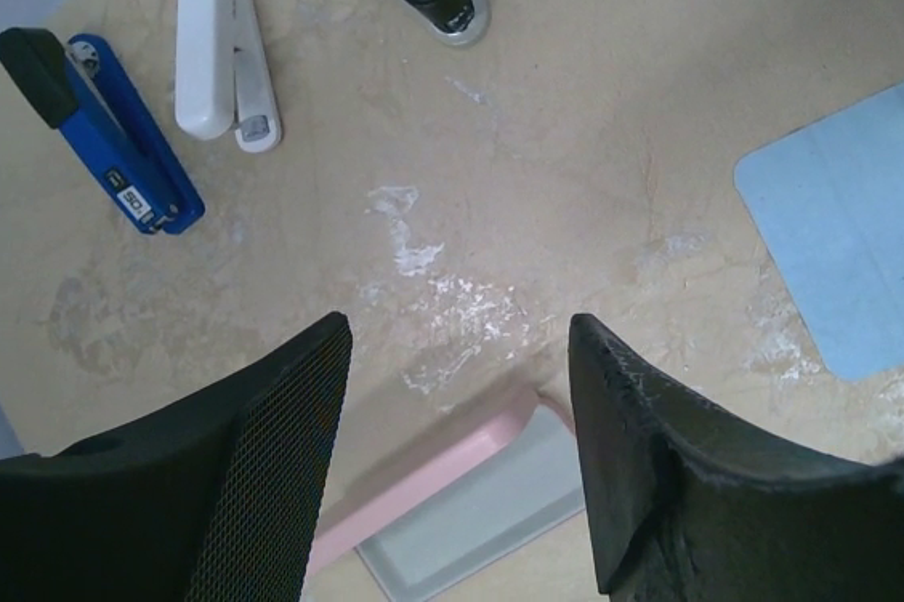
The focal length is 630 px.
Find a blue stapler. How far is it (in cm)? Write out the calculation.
Pixel: (74, 82)
Edge pixels: (35, 29), (185, 229)
Size in the image = √((185 − 35)² + (229 − 29)²) = 250 px
Real size ≈ 14.9 cm
Depth = focal length × real size / size in the image = 630 × 14.9 / 250 = 37.5 cm
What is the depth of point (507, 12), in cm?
36.5
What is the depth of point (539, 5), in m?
0.361
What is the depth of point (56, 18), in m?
0.435
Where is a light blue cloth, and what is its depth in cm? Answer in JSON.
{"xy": [872, 202], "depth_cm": 32.9}
